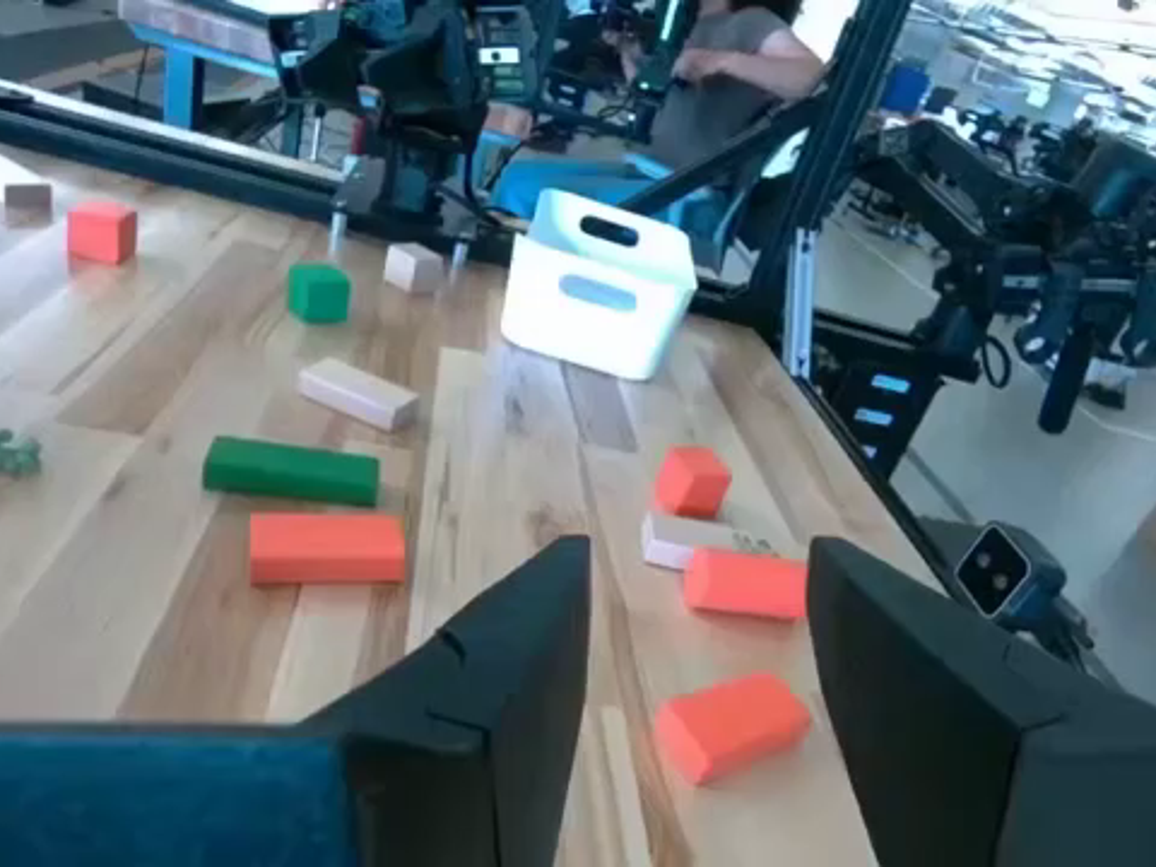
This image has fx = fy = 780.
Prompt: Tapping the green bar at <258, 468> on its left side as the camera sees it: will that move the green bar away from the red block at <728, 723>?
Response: no

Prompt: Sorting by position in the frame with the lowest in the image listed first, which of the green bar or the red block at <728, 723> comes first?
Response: the red block

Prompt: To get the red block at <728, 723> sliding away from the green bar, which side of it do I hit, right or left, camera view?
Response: left

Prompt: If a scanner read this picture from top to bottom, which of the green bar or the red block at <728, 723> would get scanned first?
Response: the green bar

